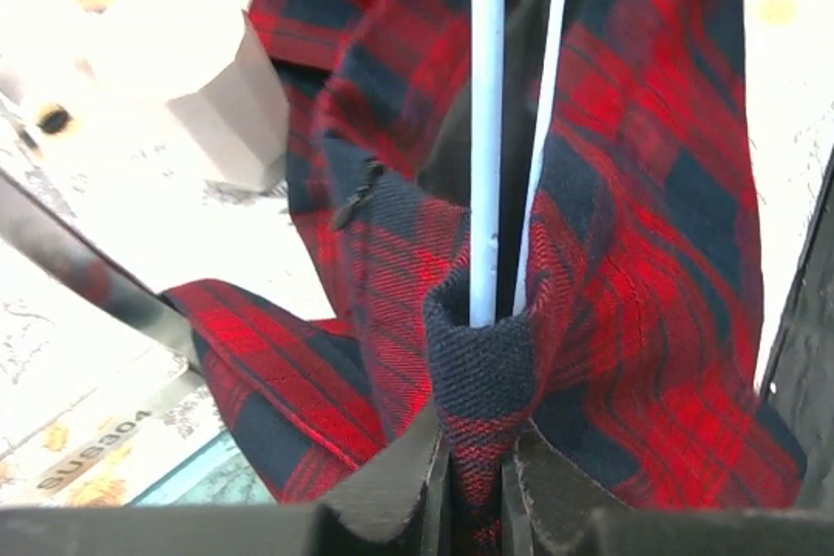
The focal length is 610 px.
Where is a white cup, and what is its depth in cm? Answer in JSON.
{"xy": [176, 50], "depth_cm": 32.1}
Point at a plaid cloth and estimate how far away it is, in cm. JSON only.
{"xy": [626, 359], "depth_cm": 18.4}
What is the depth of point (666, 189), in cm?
24.3
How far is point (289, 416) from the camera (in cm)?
23.6
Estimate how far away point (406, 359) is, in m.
0.150
